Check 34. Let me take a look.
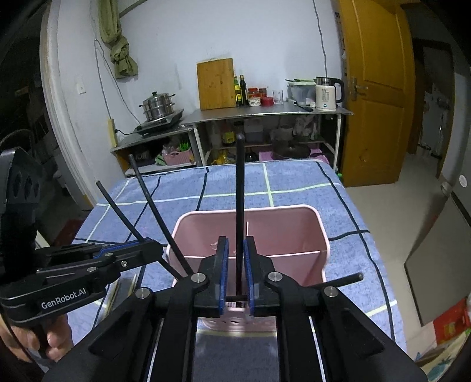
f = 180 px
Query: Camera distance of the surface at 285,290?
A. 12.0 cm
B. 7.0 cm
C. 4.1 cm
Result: B. 7.0 cm
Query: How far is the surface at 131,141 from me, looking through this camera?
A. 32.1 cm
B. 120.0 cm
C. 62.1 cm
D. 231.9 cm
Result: B. 120.0 cm
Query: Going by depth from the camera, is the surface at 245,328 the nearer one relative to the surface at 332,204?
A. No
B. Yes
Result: B. Yes
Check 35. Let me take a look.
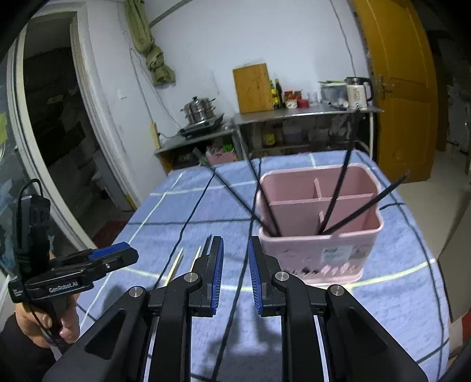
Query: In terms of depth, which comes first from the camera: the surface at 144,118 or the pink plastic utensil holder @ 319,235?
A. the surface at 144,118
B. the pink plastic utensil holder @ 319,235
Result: B. the pink plastic utensil holder @ 319,235
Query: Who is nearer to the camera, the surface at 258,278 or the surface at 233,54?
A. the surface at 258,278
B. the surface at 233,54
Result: A. the surface at 258,278
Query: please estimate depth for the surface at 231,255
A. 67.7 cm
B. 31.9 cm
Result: B. 31.9 cm
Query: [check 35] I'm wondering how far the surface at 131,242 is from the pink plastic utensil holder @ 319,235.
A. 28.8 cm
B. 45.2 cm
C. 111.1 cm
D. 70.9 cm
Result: B. 45.2 cm
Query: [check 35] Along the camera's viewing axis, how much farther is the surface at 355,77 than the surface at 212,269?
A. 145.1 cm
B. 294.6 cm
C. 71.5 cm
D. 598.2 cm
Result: C. 71.5 cm
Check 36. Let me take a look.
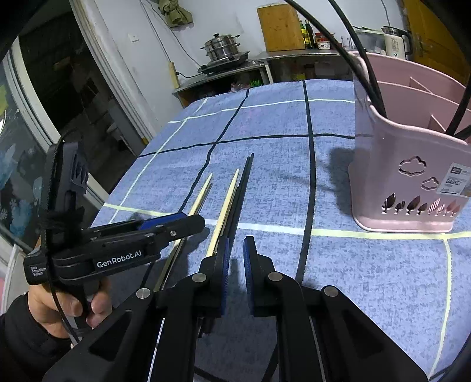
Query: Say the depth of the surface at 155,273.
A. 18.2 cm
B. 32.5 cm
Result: A. 18.2 cm
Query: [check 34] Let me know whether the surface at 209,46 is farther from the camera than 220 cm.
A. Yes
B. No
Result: B. No
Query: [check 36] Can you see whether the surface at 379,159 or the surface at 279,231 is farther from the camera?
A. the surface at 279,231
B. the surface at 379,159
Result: A. the surface at 279,231
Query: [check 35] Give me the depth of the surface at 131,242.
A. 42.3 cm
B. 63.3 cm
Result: A. 42.3 cm
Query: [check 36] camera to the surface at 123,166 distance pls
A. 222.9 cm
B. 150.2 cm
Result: A. 222.9 cm
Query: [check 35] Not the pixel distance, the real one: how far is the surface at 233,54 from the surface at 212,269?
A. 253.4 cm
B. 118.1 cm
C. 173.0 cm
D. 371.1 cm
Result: C. 173.0 cm
